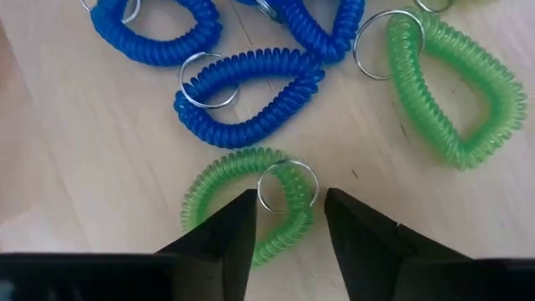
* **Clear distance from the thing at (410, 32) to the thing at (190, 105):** 1.2cm
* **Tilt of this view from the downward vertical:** 11°
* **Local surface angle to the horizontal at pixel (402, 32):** 13°
